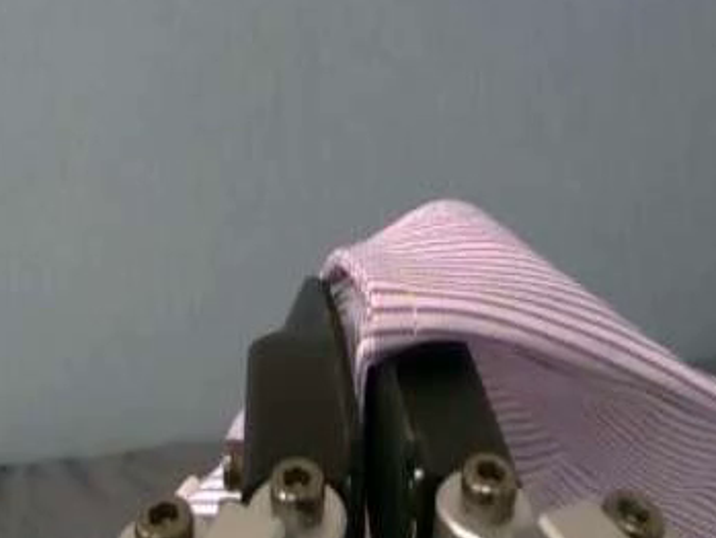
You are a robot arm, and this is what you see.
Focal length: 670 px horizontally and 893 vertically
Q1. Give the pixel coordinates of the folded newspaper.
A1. no folded newspaper in this image

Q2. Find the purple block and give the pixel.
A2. not in the image

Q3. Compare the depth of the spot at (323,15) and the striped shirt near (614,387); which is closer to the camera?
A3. the striped shirt near (614,387)

